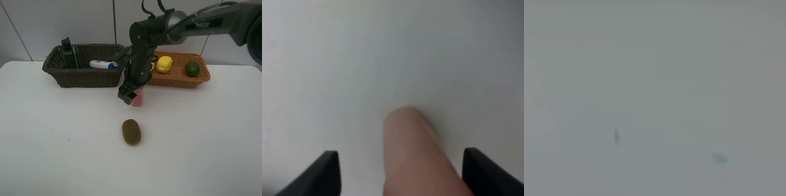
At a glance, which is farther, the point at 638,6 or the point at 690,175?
the point at 638,6

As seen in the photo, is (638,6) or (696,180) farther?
(638,6)

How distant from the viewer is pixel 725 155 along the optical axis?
435 mm

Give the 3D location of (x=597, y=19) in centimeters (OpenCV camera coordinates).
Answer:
(-4.7, -6.5, 49.4)

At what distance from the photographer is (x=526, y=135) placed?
43.0 centimetres

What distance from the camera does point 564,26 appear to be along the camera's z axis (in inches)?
19.17

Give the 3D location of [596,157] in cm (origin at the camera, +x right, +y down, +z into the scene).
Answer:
(-4.1, 4.2, 42.5)

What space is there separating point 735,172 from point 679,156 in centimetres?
3.9

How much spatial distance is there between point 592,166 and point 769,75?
0.512 ft

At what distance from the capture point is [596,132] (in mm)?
436

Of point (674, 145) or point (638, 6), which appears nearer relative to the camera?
point (674, 145)

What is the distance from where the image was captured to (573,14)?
1.624 ft

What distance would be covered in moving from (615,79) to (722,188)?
4.50 inches

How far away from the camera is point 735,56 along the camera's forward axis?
19.05 inches

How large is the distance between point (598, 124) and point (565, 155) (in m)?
0.034

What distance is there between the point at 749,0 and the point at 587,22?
0.138m

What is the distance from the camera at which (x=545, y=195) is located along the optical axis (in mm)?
407

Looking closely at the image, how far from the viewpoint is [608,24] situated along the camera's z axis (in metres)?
0.492

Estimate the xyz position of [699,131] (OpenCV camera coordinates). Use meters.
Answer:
(0.032, 0.024, 0.444)

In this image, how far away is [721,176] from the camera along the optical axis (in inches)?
16.77

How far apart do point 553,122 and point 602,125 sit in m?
0.036
